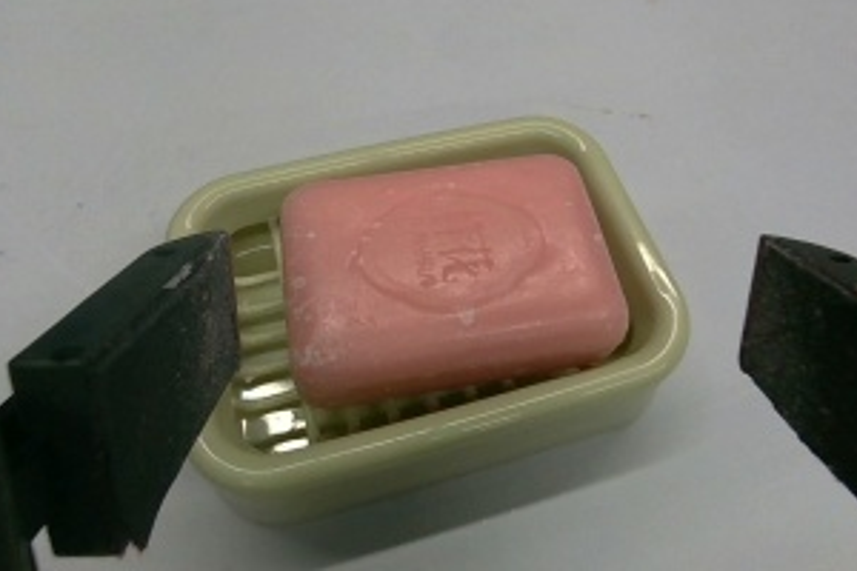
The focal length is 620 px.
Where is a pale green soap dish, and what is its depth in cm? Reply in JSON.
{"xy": [298, 461], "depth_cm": 13.0}
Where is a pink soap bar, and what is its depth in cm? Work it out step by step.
Pixel: (455, 286)
Edge pixels: (287, 299), (610, 259)
Span in pixels = √((610 - 287)² + (299 - 259)²) = 325 px
Physical span ≈ 7.5 cm
Distance = focal length × physical span / span in pixels = 620 × 7.5 / 325 = 14.3 cm
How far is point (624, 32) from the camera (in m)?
0.25
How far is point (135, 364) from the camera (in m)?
0.07
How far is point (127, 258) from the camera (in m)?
0.19
